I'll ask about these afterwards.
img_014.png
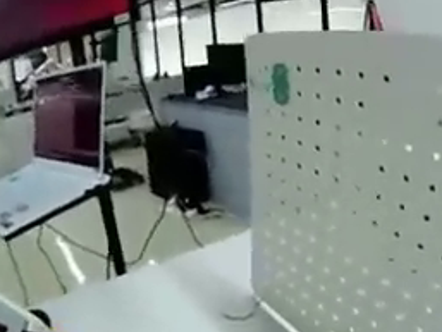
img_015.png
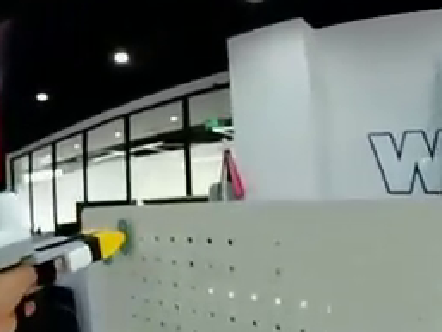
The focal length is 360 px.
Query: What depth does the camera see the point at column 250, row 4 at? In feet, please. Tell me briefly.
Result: It's 10.4 ft away.
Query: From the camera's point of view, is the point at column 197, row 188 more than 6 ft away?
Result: yes
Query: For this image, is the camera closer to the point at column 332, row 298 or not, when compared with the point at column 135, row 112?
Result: yes
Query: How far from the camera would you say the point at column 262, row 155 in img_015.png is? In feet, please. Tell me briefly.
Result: 9.2 ft.
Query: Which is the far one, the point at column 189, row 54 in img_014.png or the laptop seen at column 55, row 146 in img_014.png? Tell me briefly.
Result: The point at column 189, row 54 in img_014.png lies farther out.
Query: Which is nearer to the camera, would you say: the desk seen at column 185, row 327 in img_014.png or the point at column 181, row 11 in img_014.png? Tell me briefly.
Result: The desk seen at column 185, row 327 in img_014.png is closer.
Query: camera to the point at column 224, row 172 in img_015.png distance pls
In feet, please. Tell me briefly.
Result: That's 9.4 ft.
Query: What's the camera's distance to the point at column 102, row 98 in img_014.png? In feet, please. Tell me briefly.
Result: 2.3 ft, roughly.
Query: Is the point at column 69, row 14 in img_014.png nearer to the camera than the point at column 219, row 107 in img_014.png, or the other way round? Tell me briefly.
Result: That's the point at column 69, row 14 in img_014.png.
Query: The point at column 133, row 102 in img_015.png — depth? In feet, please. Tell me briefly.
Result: 15.9 ft.
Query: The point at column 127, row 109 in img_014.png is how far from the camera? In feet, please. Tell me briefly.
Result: 15.5 ft.
